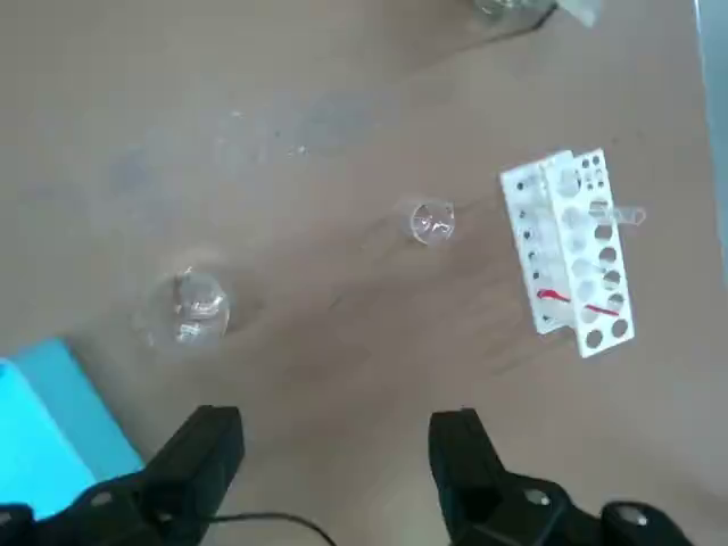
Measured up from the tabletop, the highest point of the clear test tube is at 5.9 inches.
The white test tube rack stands 3.9 inches high.
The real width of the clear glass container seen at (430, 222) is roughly 2.5 inches.
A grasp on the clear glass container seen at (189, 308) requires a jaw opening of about 3.8 inches.
